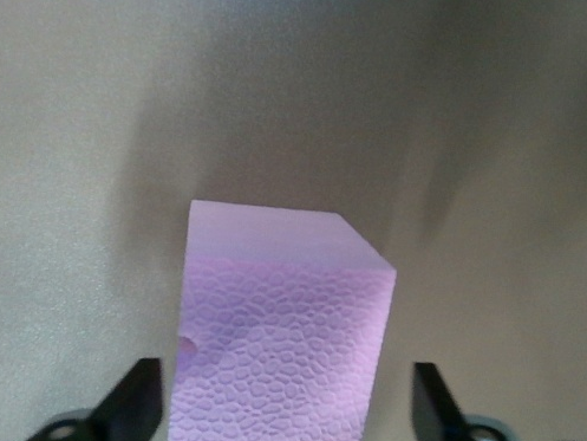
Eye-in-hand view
**What depth would a depth sensor at the camera report for the purple block at (x=287, y=292)? In meters, please. Leave out the unit.**
0.128

**To point directly at the purple block at (x=287, y=292), which way does the arm need to shift in the wrist camera view, upward or downward?**
up

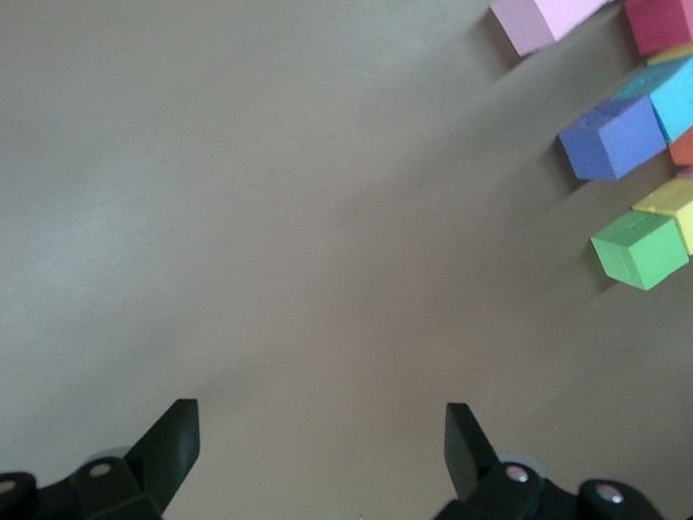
**What depth would a depth sensor at the camera report for the purple block at (x=619, y=135)? In meters, please. Leave out the unit.**
0.414

**To point directly at the purple block at (x=619, y=135), which way does the arm need to shift in the wrist camera view, upward or downward?**
up

